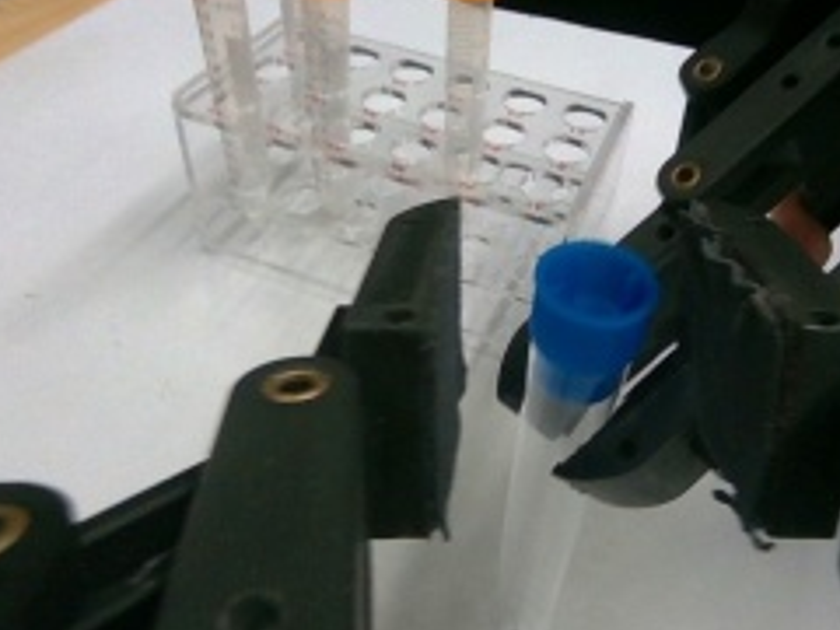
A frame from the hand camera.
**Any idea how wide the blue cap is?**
Around 15 millimeters.

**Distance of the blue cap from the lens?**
Around 103 millimeters.

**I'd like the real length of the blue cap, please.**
Around 24 millimeters.

